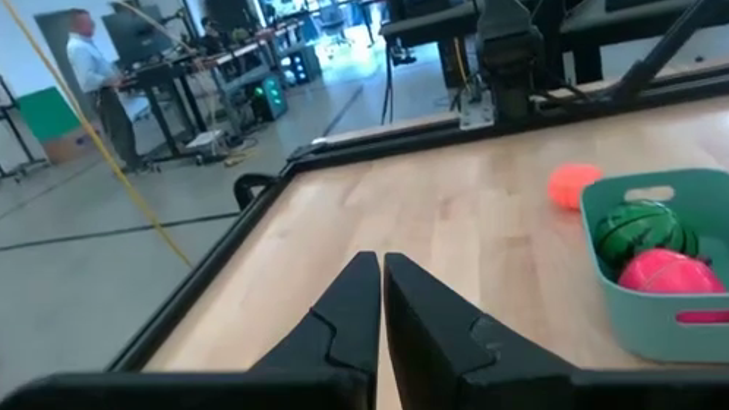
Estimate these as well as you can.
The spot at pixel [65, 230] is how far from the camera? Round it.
around 3.4 m

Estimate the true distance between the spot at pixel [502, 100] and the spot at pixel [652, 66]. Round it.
around 0.2 m

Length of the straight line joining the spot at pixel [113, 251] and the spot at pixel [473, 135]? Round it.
around 2.7 m

